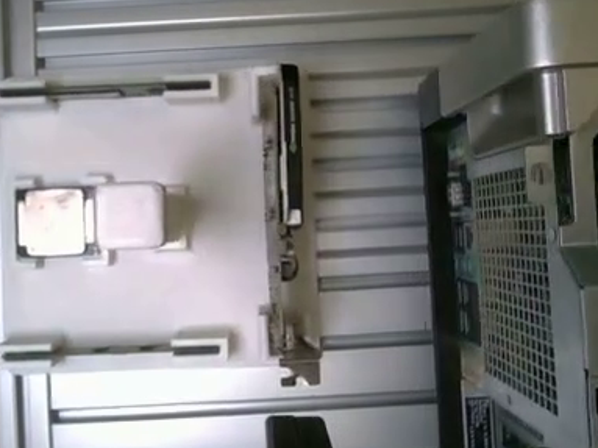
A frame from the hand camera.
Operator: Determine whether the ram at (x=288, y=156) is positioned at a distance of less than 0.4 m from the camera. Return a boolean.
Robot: true
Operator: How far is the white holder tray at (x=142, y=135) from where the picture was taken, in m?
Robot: 0.399 m, roughly.
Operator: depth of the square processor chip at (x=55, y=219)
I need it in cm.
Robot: 38.2 cm.
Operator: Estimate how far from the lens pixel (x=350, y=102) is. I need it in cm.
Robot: 41.9 cm or so.
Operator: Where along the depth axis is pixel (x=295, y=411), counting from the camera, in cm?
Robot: 41.3 cm from the camera.
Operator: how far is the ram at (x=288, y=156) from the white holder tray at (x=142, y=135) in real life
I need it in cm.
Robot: Estimated: 11.9 cm.
